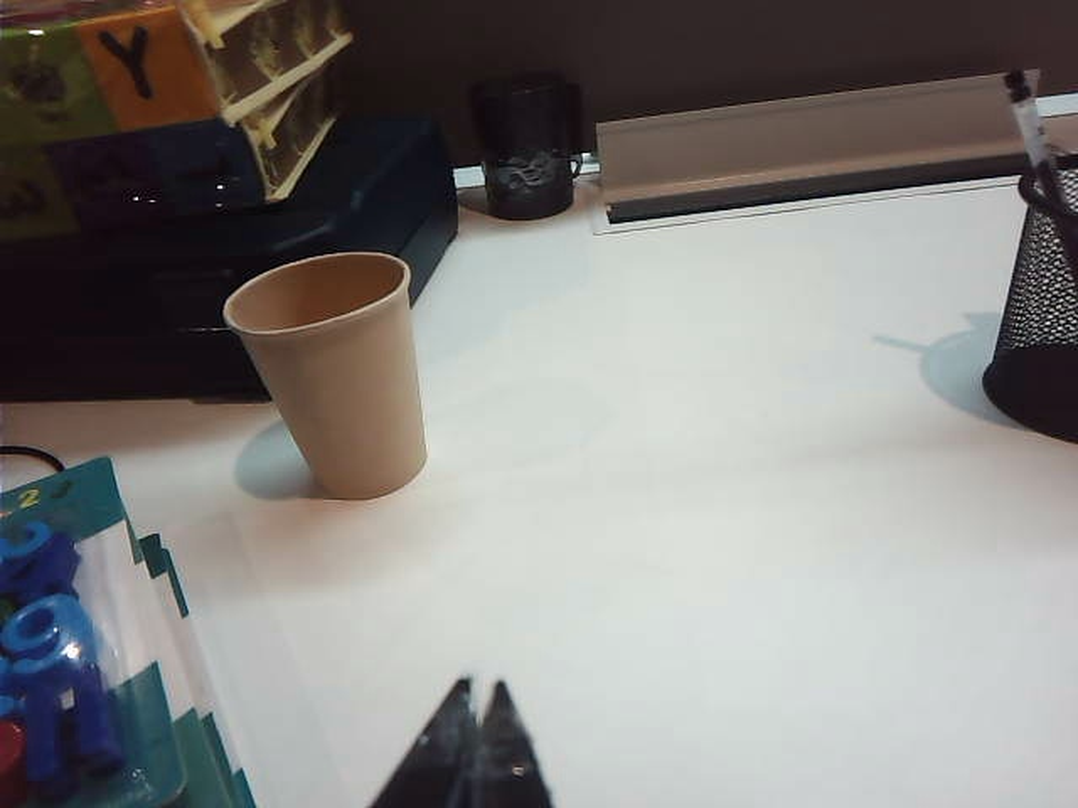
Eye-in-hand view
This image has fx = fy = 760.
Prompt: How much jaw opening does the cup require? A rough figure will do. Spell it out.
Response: Six centimetres

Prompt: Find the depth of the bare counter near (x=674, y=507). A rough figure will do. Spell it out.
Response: Thirty-two centimetres

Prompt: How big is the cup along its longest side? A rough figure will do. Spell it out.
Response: Eleven centimetres

